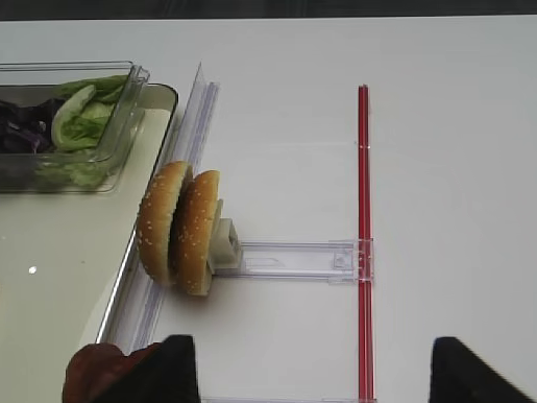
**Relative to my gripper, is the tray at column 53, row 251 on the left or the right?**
left

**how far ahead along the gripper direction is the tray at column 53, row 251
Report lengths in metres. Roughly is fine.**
0.29 metres

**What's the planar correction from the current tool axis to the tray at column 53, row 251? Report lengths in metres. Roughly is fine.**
left by 0.21 metres, then down by 0.09 metres

